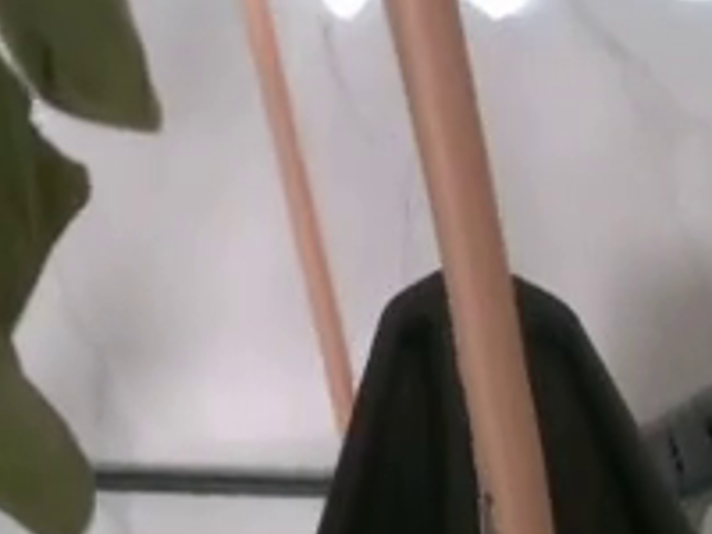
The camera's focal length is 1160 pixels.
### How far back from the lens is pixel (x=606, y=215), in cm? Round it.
About 118 centimetres.

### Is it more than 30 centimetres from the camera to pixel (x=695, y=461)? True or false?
True.

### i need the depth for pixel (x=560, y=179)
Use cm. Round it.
About 119 centimetres.

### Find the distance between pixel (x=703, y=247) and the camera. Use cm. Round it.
About 119 centimetres.

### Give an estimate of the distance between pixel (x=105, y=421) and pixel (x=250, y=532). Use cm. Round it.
About 17 centimetres.

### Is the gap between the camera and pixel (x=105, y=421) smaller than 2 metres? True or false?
True.

